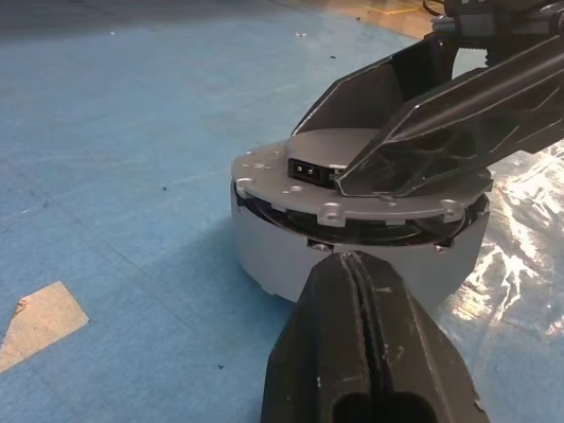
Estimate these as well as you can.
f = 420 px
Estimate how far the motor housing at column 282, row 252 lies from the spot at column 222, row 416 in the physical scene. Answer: roughly 4.9 cm
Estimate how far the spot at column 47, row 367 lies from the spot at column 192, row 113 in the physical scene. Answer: roughly 18.8 cm
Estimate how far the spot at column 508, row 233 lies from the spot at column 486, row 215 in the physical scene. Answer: roughly 9.8 cm
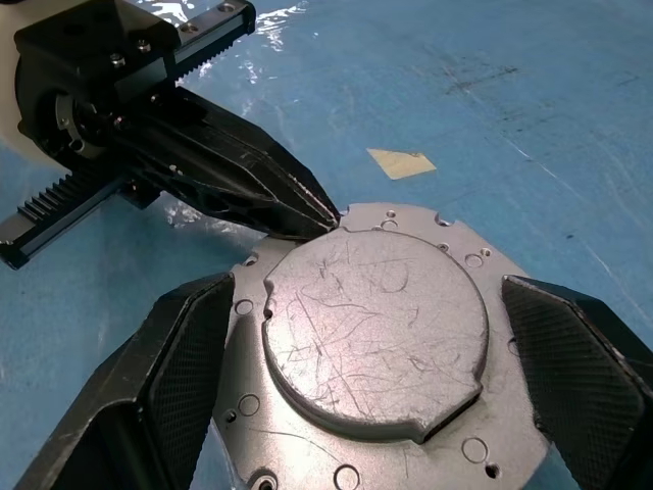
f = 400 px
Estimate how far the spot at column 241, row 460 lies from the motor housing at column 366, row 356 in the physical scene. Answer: roughly 3.2 cm
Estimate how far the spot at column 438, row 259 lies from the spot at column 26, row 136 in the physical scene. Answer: roughly 13.4 cm
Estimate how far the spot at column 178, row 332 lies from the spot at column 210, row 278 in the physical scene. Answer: roughly 2.5 cm
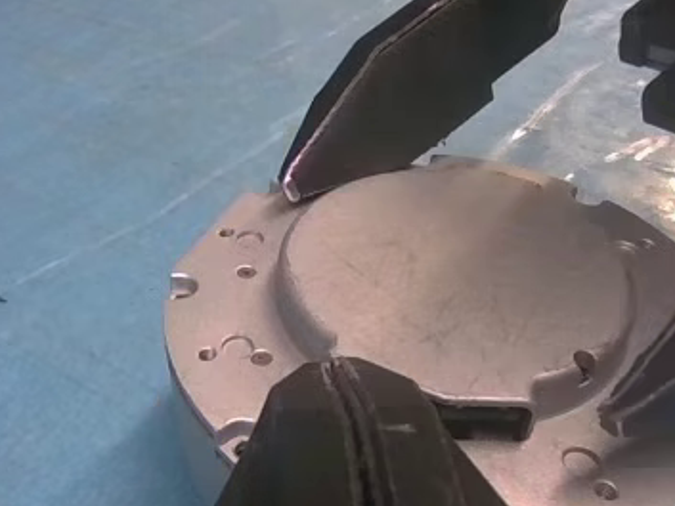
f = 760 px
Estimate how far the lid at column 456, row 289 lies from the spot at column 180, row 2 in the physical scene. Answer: roughly 26.2 cm
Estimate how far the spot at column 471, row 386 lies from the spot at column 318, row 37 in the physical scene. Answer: roughly 23.4 cm
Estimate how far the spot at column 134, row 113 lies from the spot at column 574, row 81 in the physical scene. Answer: roughly 15.9 cm
